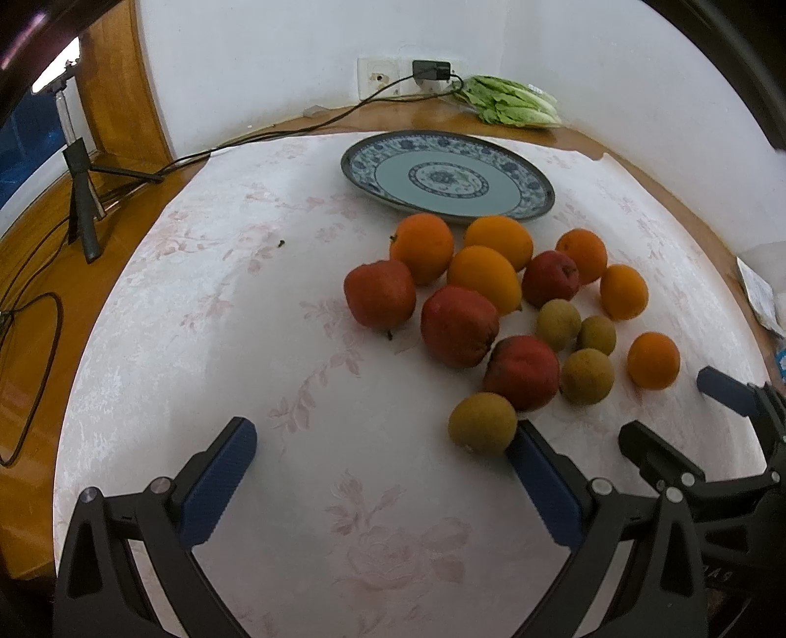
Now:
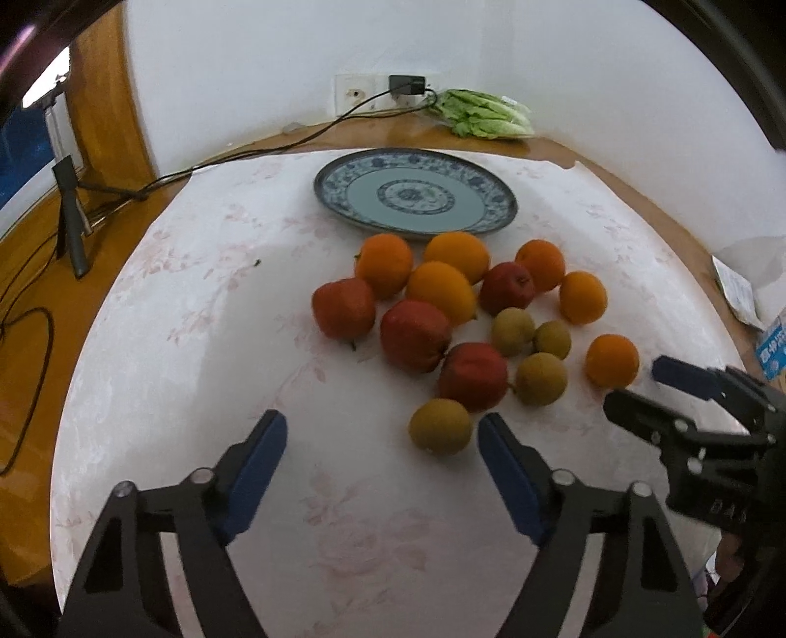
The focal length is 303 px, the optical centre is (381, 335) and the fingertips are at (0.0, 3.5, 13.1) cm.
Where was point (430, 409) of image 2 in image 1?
[470, 405]
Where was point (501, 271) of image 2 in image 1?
[546, 260]
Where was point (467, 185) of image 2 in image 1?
[501, 171]
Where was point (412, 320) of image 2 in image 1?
[459, 308]
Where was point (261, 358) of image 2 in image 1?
[285, 348]
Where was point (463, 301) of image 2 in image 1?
[508, 290]
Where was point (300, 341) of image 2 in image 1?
[330, 329]
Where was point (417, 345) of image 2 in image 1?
[463, 336]
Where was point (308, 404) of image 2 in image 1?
[339, 400]
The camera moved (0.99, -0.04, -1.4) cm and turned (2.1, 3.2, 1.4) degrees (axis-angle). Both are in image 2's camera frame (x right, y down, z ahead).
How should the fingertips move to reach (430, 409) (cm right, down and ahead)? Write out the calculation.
In image 1: (470, 405)
Lens distortion: too large to triangulate
Estimated depth ~ 11.2 cm
Right of the camera = (x - centre x) * depth / focal length = (430 - 381) * 11.2 / 303 = 1.8 cm
Down from the camera = (y - centre y) * depth / focal length = (409 - 335) * 11.2 / 303 = 2.7 cm
Offset = (right, down, depth) - fingertips = (1.8, 2.7, 11.2) - (0.0, 3.5, 13.1) = (1.8, -0.8, -1.9) cm
If I closed now, would that point be between the fingertips? maybe
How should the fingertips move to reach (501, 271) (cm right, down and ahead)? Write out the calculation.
In image 1: (546, 260)
Lens distortion: too large to triangulate
Estimated depth ~ 15.5 cm
Right of the camera ~ 6.7 cm
Down from the camera ~ -3.5 cm
Offset = (right, down, depth) - fingertips = (6.7, -3.5, 15.5) - (0.0, 3.5, 13.1) = (6.7, -7.0, 2.4) cm
If I closed now, would that point be between the fingertips? no
